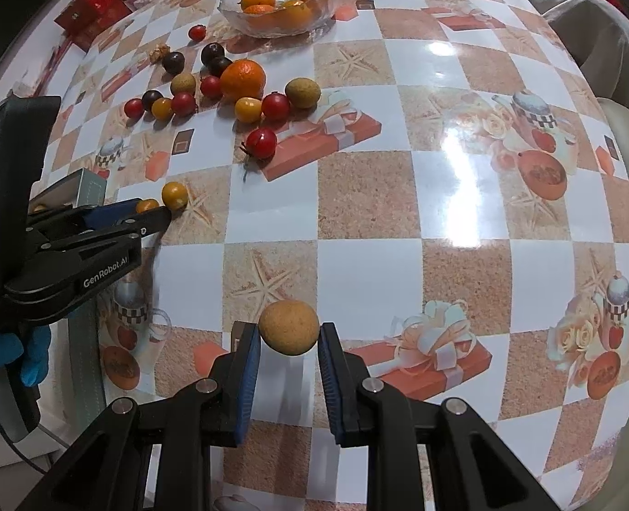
The surface at x=255, y=437 is how far from the camera? -> Around 169 millimetres.
Which is the far one, the surface at x=327, y=42 or the surface at x=477, y=394? -> The surface at x=327, y=42.
From the surface at x=477, y=394, how far is the surface at x=444, y=348? -> Around 45 millimetres.
